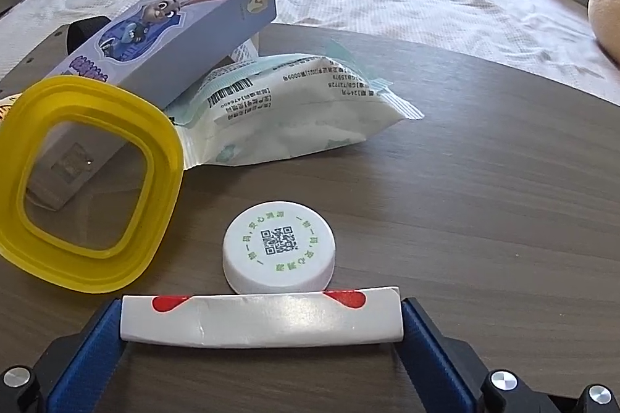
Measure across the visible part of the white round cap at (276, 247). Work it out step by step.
Actual size: about 3.8 cm
Edges: (223, 249), (334, 245)
Size in the image = sqrt((334 - 223)^2 + (249 - 245)^2) = 111 px
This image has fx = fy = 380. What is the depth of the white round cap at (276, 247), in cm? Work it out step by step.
Depth = focal length * actual size / size in the image = 380 * 3.8 / 111 = 13.0 cm
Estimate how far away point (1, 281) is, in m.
0.133
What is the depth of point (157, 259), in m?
0.140
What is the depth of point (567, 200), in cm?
14.8
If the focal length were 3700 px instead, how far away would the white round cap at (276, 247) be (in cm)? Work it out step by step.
Depth = focal length * actual size / size in the image = 3700 * 3.8 / 111 = 126.7 cm
